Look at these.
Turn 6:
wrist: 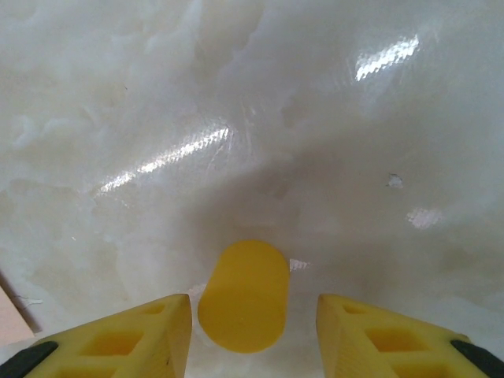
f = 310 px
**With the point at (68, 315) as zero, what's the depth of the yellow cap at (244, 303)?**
about -4.2 centimetres

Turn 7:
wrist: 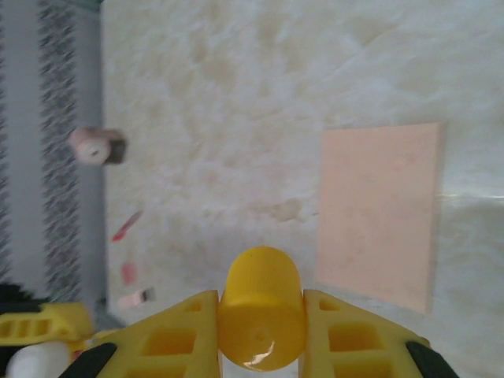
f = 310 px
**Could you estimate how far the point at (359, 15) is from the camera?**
about 29.3 centimetres

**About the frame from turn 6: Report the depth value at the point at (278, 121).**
about 9.0 centimetres

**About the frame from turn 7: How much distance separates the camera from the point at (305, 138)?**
about 34.0 centimetres

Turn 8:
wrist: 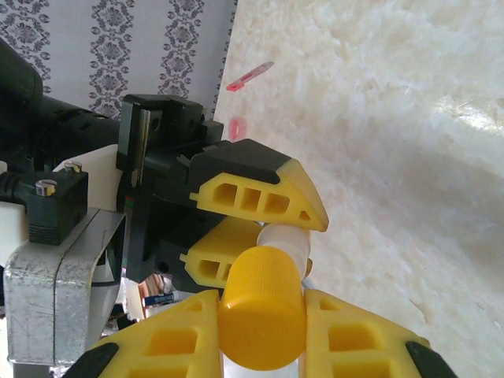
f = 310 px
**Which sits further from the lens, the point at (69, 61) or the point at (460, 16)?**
the point at (69, 61)

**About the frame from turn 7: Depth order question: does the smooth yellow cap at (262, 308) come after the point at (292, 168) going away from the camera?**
no

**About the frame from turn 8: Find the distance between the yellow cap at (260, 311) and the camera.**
about 7.7 centimetres

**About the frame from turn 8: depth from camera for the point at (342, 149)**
about 37.8 centimetres

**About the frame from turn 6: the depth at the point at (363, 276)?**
about 10.2 centimetres

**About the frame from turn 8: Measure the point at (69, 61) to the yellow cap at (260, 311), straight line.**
about 65.3 centimetres

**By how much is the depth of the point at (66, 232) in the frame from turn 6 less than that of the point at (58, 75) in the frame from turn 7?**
58.4 centimetres

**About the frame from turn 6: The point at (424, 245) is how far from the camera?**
about 9.6 centimetres

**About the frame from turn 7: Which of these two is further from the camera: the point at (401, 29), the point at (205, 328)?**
the point at (401, 29)

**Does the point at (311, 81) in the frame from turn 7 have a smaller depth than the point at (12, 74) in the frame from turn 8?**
no

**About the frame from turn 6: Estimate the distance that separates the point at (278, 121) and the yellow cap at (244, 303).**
about 5.2 centimetres

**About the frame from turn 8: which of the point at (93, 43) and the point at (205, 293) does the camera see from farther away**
the point at (93, 43)

